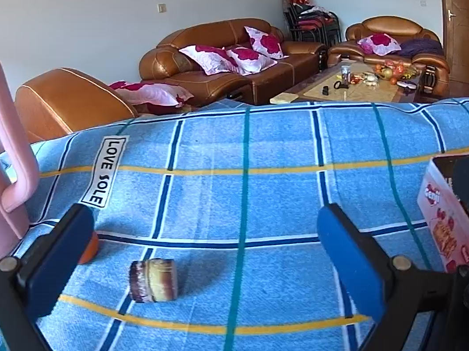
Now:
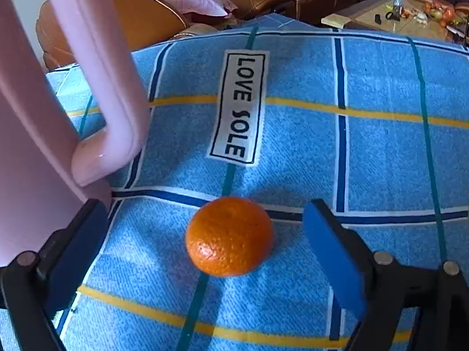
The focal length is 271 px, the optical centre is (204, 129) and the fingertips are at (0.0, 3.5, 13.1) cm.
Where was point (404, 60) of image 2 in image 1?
[233, 128]
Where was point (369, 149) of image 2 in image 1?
[186, 197]
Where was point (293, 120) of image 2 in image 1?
[131, 180]
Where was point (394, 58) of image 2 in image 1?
[224, 128]
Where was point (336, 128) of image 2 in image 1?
[161, 184]
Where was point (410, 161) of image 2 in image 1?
[222, 204]
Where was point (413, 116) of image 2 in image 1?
[232, 170]
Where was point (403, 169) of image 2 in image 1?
[213, 210]
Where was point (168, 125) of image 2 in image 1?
[65, 185]
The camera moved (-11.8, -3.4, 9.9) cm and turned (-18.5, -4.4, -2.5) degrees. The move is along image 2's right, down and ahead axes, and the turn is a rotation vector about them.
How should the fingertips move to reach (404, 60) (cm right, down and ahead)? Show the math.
In image 1: (233, 128)
Lens distortion: too large to triangulate
Depth by eye ≈ 18.4 cm
Right of the camera ≈ 17.6 cm
Down from the camera ≈ -6.0 cm
From the fingertips = (right, down, depth) − fingertips = (17.6, -6.0, 18.4) − (0.0, 3.5, 13.1) = (17.6, -9.5, 5.3) cm
Would the fingertips close on that exact spot? no
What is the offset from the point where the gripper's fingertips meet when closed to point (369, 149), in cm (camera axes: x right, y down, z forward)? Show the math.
In image 1: (186, 197)
Lens distortion: too large to triangulate
Depth by eye ≈ 16.9 cm
Right of the camera ≈ 11.9 cm
Down from the camera ≈ 1.5 cm
From the fingertips = (right, down, depth) − fingertips = (11.9, 1.5, 16.9) − (0.0, 3.5, 13.1) = (11.9, -2.0, 3.8) cm
Would the fingertips close on that exact spot? no
